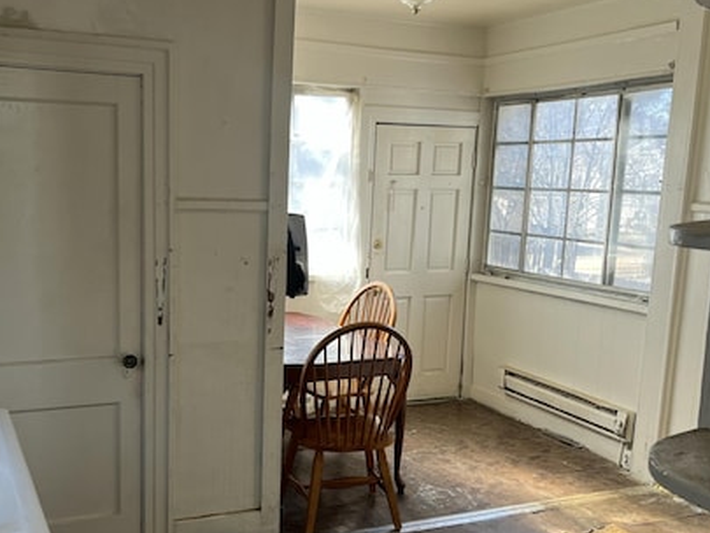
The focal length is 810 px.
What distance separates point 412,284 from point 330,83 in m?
1.45

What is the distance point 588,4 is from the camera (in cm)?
485

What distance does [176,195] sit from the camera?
9.81 feet

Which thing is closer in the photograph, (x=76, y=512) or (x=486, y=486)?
(x=76, y=512)

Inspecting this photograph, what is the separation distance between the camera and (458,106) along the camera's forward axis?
18.3 feet

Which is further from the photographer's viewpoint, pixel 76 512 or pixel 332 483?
pixel 332 483

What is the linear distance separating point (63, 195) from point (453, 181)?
332 centimetres

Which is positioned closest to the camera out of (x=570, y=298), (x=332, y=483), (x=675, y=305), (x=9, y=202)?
(x=9, y=202)

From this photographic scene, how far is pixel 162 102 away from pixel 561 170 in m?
2.92

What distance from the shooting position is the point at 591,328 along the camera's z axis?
15.8ft

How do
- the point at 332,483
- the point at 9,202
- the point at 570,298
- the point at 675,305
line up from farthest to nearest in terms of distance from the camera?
the point at 570,298 → the point at 675,305 → the point at 332,483 → the point at 9,202

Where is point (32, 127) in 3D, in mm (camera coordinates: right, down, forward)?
(-1120, -485, 2758)

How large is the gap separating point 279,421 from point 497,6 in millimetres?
2938

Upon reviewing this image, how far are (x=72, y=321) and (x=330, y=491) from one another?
1731 mm

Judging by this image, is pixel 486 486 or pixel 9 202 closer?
pixel 9 202

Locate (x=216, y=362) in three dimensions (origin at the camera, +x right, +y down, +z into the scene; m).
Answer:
(-0.55, 0.38, 3.15)

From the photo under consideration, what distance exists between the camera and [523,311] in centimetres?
533

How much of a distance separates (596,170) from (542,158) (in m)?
0.48

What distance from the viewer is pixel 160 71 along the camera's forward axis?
2923 mm

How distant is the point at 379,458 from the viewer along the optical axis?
3.61 metres

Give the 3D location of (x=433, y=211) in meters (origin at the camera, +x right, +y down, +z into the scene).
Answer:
(0.53, -0.37, 5.61)

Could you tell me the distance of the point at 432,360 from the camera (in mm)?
5717

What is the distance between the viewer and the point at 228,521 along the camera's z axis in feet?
10.5
